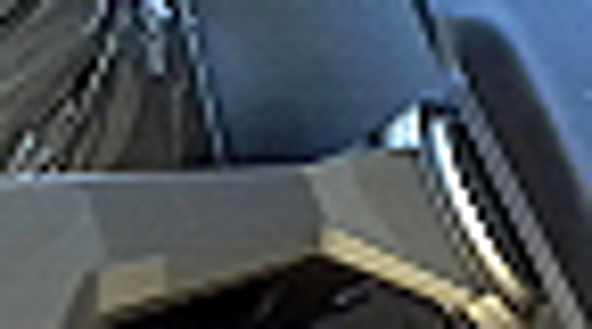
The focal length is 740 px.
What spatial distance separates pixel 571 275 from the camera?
0.372m

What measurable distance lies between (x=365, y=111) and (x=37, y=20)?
20.8 cm

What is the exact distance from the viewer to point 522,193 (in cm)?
37.2

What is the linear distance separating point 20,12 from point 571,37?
0.279m

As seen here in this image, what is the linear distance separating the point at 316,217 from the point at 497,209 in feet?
0.410

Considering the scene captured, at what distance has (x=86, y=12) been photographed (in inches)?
14.73

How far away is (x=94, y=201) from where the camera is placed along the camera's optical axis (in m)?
0.190

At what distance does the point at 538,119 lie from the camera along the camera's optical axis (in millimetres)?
396

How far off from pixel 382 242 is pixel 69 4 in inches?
7.41

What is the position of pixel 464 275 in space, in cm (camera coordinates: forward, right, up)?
(33.3, 7.7, -5.1)

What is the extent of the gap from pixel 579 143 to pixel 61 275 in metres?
0.293

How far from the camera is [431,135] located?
360 millimetres

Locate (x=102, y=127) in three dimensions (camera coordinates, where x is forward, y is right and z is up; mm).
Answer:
(396, -98, 19)

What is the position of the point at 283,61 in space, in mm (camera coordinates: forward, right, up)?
(533, -8, 73)

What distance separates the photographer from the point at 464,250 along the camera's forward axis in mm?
342

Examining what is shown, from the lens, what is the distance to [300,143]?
1.676 feet

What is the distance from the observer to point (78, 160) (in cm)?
38.5
